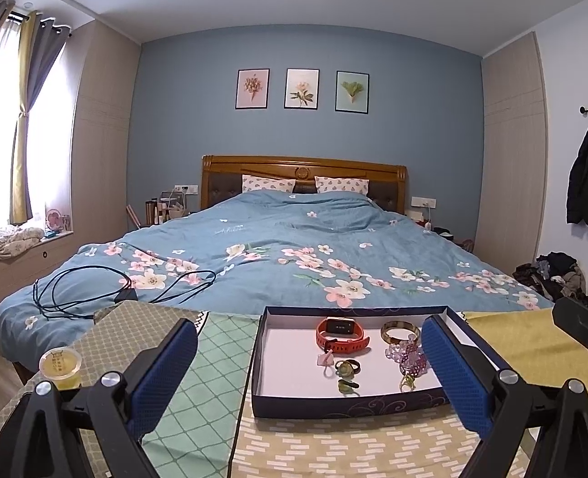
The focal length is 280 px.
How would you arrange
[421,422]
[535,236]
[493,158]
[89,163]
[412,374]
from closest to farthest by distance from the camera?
[421,422], [412,374], [535,236], [89,163], [493,158]

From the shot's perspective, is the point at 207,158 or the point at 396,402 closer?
the point at 396,402

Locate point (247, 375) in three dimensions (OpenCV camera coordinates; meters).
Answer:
(-0.055, 0.156, 0.291)

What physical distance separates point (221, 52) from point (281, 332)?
2765mm

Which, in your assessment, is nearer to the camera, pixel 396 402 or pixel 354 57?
pixel 396 402

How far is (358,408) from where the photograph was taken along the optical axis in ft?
0.744

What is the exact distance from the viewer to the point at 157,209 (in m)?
2.309

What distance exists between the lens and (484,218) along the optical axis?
7.451ft

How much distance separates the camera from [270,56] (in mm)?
2207

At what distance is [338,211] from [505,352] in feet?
5.425

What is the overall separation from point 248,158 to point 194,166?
21.75 inches

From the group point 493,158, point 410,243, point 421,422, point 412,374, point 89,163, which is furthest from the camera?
point 493,158

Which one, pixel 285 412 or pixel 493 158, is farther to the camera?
pixel 493 158

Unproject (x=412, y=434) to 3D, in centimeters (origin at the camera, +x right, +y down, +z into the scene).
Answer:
(11.0, 18.7, 20.2)

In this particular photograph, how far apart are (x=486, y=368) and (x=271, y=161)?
2416mm

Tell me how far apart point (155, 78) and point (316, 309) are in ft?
9.795

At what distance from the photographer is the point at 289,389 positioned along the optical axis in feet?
0.895

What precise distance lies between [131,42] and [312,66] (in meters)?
1.970

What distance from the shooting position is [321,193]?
7.100 ft

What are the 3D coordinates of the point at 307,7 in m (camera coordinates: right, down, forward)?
(0.081, -2.003, 1.804)

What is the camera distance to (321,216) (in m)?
1.861

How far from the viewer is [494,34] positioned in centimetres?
147.6

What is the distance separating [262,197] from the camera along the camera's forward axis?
82.09 inches
